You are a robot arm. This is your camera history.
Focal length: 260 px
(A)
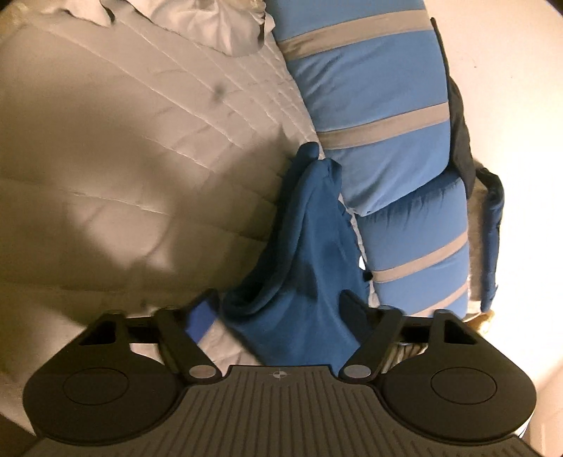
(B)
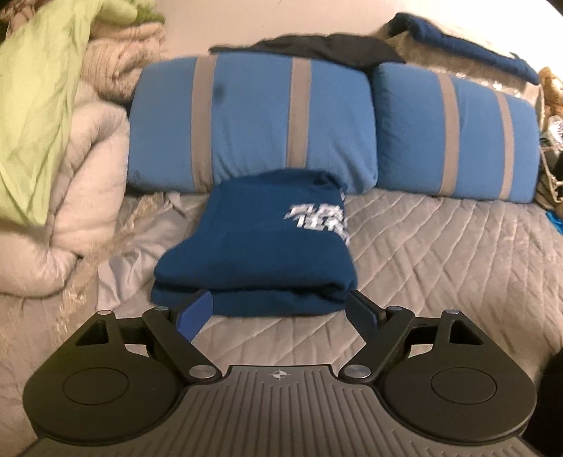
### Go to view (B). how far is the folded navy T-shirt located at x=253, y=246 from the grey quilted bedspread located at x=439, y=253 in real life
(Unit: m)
Roughly 0.338 metres.

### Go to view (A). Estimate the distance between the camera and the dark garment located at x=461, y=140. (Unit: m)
The dark garment located at x=461, y=140 sits about 0.528 metres away.

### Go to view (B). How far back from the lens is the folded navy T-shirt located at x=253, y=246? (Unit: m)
0.311 metres from the camera.

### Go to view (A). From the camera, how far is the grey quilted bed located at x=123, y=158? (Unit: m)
Somewhere near 0.119 metres.

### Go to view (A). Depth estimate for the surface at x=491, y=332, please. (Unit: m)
The surface at x=491, y=332 sits about 1.017 metres away.

